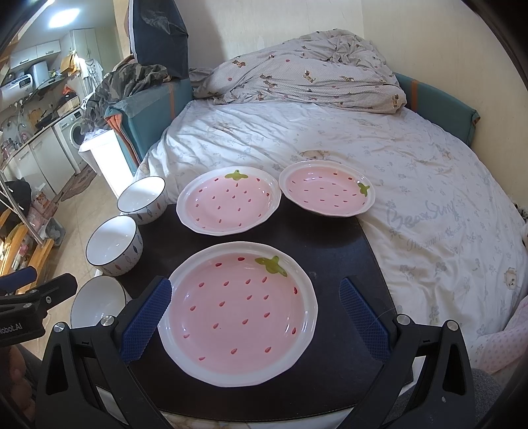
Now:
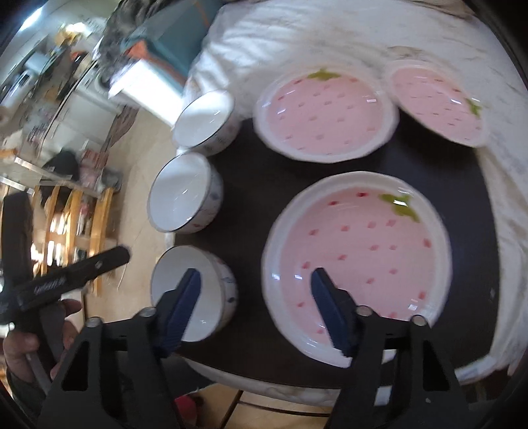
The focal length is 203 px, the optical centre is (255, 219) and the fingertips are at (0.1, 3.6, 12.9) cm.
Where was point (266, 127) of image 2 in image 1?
[183, 211]
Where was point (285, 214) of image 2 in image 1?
[181, 268]
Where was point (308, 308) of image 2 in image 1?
[192, 339]
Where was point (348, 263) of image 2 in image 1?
[228, 308]
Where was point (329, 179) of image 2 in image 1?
[216, 246]
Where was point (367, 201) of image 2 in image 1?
[245, 264]
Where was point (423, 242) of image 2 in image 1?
[291, 291]
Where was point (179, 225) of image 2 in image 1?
[106, 262]
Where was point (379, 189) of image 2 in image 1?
[256, 254]
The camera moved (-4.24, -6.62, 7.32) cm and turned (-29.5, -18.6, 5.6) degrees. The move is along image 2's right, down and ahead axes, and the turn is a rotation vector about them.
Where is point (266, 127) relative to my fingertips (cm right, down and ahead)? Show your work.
Match in image 1: (183, 211)
Lens distortion: too large to triangulate
Estimated depth ≈ 24.4 cm
Right of the camera ≈ 1.3 cm
Down from the camera ≈ -11.9 cm
From the fingertips = (right, down, depth) - fingertips = (1.3, -11.9, 24.4) - (0.1, 3.6, 12.9) = (1.2, -15.5, 11.5) cm
Between the fingers? no
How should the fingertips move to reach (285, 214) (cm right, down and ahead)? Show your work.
Match in image 1: (181, 268)
Lens distortion: too large to triangulate
Estimated depth ≈ 20.7 cm
Right of the camera = (x - centre x) × depth / focal length = (285 - 255) × 20.7 / 203 = 3.1 cm
Down from the camera = (y - centre y) × depth / focal length = (214 - 219) × 20.7 / 203 = -0.5 cm
From the fingertips = (right, down, depth) - fingertips = (3.1, -0.5, 20.7) - (0.1, 3.6, 12.9) = (3.0, -4.1, 7.8) cm
Between the fingers? no
